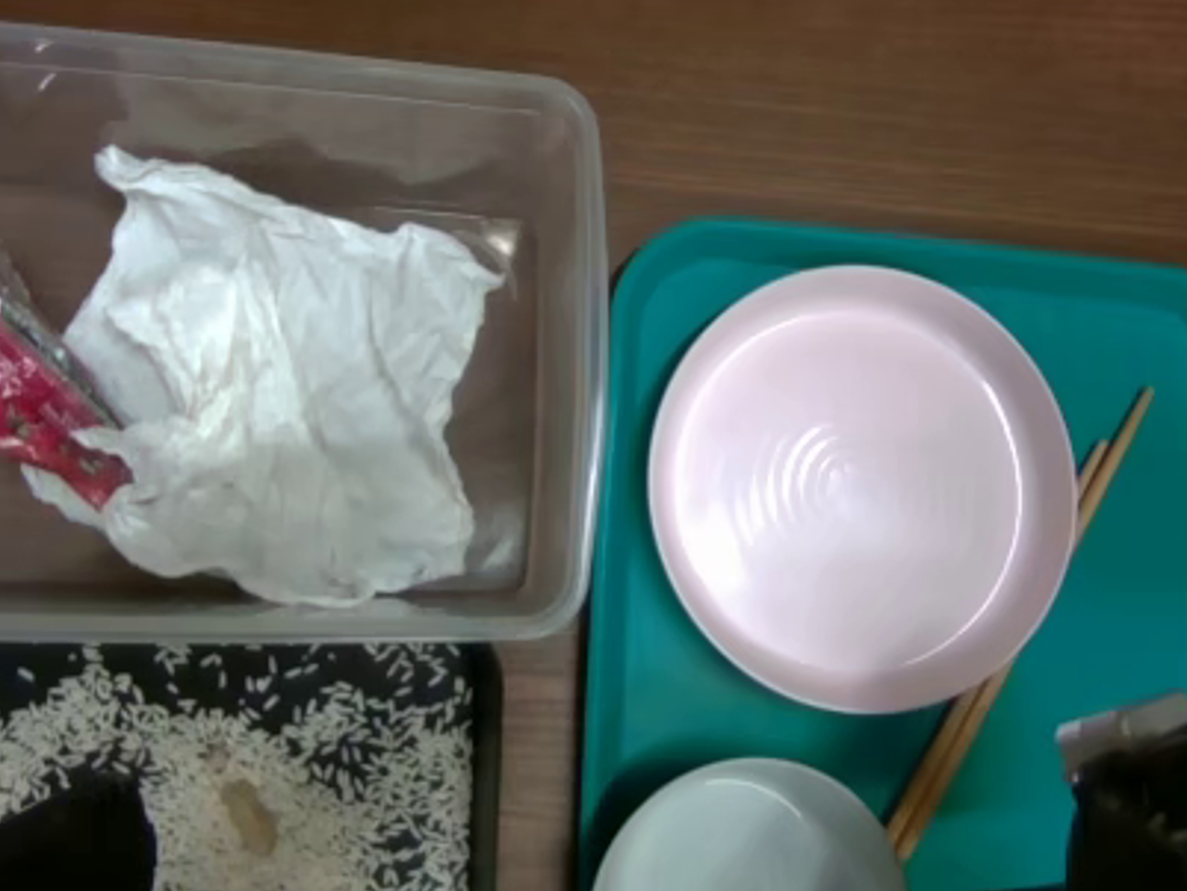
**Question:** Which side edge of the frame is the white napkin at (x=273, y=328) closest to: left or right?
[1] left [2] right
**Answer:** [1] left

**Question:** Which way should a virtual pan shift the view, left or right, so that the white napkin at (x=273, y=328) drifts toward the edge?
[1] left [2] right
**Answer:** [2] right

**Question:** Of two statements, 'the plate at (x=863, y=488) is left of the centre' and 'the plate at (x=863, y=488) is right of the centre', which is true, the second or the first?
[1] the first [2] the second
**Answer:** [2] the second

